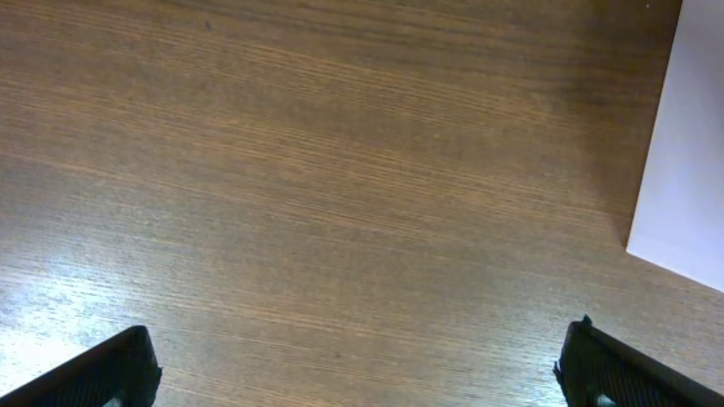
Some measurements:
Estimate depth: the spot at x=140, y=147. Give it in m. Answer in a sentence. Along the camera's viewing axis, the spot at x=140, y=147 is 0.254 m out.
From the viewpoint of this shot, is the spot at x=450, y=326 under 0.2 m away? no
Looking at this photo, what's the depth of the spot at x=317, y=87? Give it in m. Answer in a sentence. In this image, the depth of the spot at x=317, y=87 is roughly 0.249 m.
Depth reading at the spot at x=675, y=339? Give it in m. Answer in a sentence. The spot at x=675, y=339 sits 0.273 m from the camera.
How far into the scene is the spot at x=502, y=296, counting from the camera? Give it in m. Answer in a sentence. The spot at x=502, y=296 has a depth from the camera of 0.268 m.
